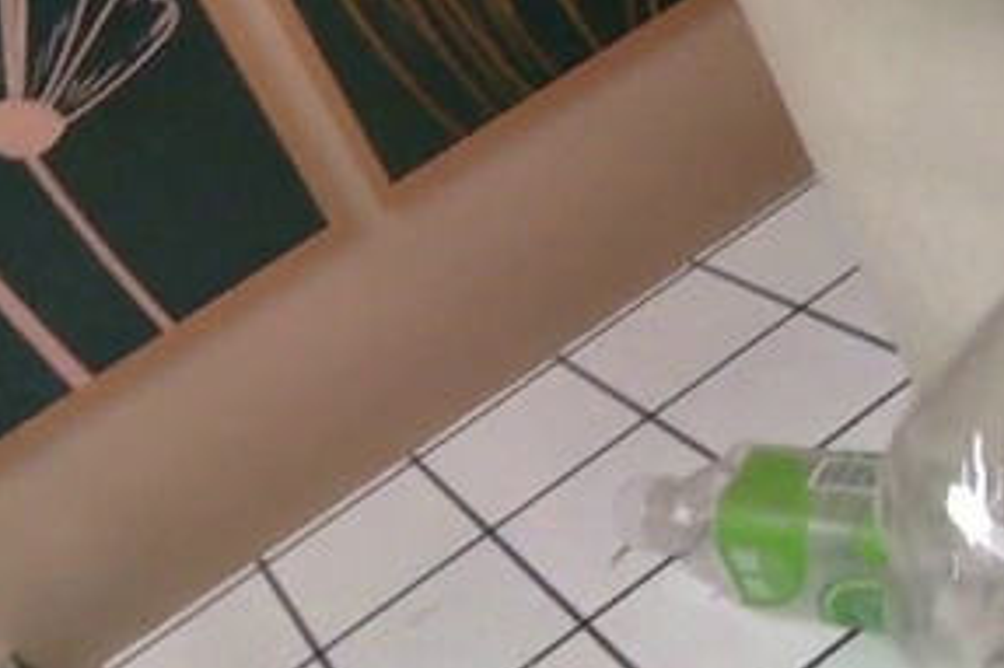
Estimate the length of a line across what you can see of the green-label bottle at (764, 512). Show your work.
True size ≈ 6.3 cm
Edge pixels: (759, 610), (769, 446)
Size in pixels = √((769 - 759)² + (610 - 446)²) = 164 px
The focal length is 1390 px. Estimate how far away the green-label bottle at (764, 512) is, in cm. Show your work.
Depth = focal length × true size / size in pixels = 1390 × 6.3 / 164 = 53.4 cm
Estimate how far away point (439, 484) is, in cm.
73.0
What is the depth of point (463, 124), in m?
0.81
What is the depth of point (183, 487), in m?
0.79
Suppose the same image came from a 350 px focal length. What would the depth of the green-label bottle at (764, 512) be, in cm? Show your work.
Depth = focal length × true size / size in pixels = 350 × 6.3 / 164 = 13.4 cm
